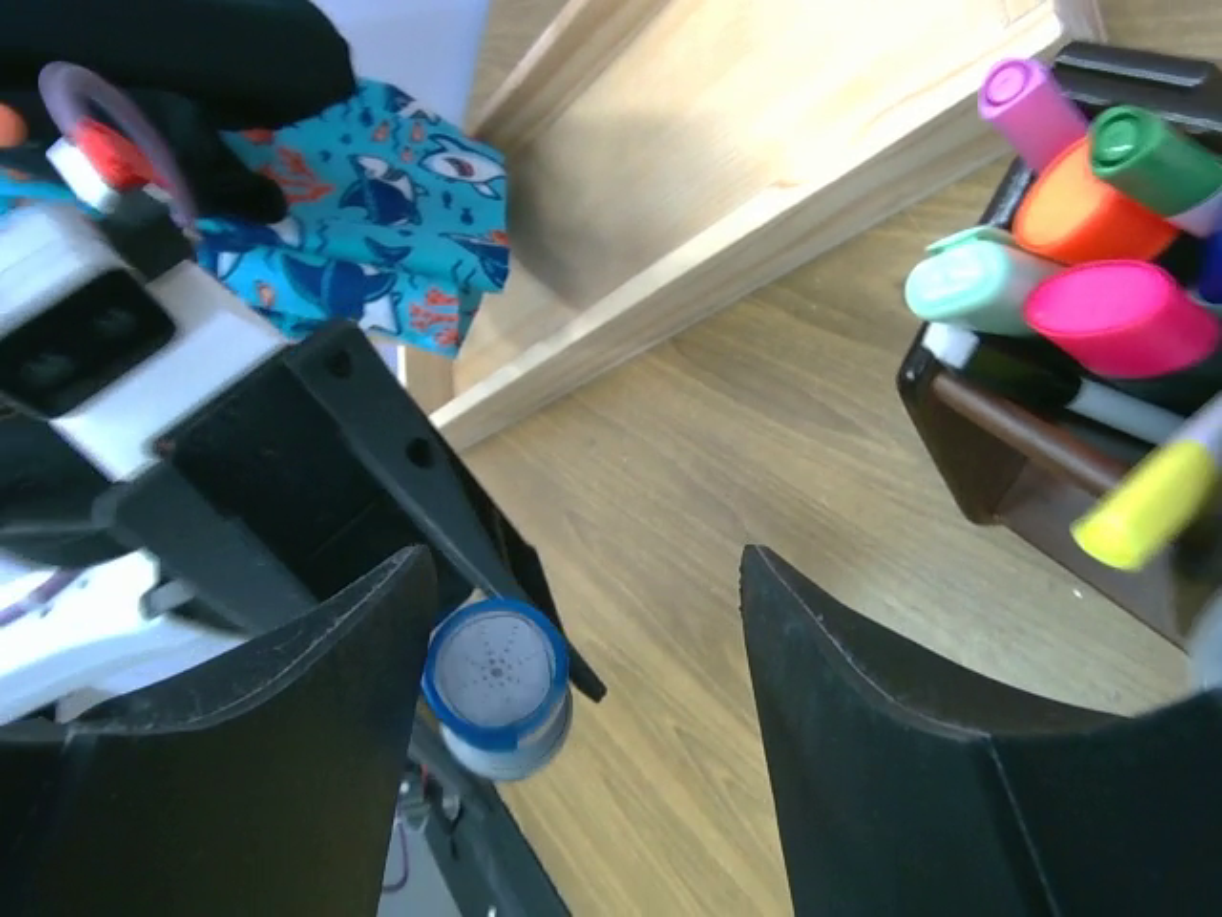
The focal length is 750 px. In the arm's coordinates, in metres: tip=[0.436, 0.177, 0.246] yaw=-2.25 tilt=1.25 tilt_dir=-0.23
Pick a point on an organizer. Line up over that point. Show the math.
Organizer: pixel (1020, 488)
Spot straight below the gripper: (1066, 565)
Gap right in the picture ≈ 0.005 m, ignoring height (the point only appears left of the landing spot because of the viewpoint)
Gap up in the picture ≈ 0.027 m
Picture right, in the arm's axes = (cos(yaw), sin(yaw)) = (cos(-2.25), sin(-2.25)) = (-0.628, -0.778)
Picture up, in the arm's axes = (-sin(yaw), cos(yaw)) = (0.778, -0.628)
Move = gap right × picture right + gap up × picture up = 0.005 × (-0.628, -0.778) + 0.027 × (0.778, -0.628) = (0.018, -0.021) m
Goal = tip + move = (0.436, 0.177) + (0.018, -0.021) = (0.454, 0.156) m
Distance to move = √(0.018² + (-0.021)²) = 0.028 m
Lined up to begin with (within 0.02 m)? 0.028 ≥ 0.02, so no
